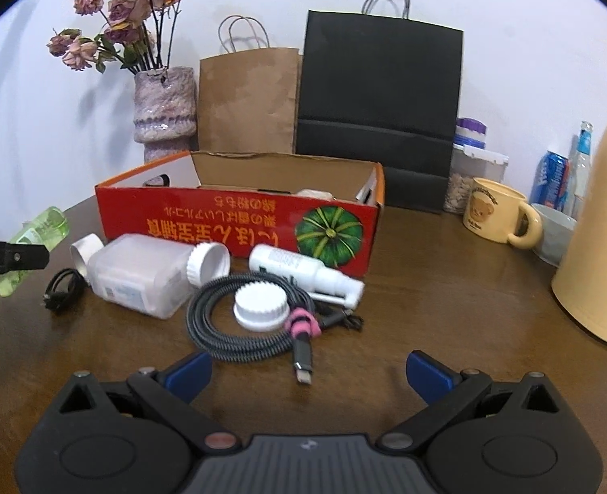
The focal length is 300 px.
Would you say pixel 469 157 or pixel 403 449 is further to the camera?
pixel 469 157

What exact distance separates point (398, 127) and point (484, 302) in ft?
1.00

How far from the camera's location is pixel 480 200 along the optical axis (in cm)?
39.1

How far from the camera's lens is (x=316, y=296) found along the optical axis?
0.23m

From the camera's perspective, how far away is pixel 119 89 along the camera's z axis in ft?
1.92

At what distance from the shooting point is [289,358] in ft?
0.60

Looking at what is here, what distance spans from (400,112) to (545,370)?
1.319 ft

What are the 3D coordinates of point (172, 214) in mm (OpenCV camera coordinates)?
(-135, -36, 289)

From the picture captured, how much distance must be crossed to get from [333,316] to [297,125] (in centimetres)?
36.5

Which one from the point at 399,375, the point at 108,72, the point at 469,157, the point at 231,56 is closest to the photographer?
the point at 399,375

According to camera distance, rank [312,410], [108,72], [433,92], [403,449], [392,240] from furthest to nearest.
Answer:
[108,72] > [433,92] > [392,240] > [312,410] > [403,449]

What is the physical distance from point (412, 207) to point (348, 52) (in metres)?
0.28

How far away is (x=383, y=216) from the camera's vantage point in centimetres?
43.4

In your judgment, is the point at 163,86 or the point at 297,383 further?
the point at 163,86

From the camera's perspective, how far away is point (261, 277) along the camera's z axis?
242mm

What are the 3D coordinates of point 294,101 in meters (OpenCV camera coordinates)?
(-0.017, -0.262, 0.496)

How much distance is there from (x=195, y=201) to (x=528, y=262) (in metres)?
0.43

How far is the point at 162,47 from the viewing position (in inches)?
20.78

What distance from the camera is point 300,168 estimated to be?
0.47 m

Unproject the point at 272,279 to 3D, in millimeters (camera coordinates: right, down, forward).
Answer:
(-24, 26, 237)

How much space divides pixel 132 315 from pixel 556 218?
1.966ft

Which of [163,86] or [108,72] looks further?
[108,72]

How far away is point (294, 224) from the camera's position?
265mm
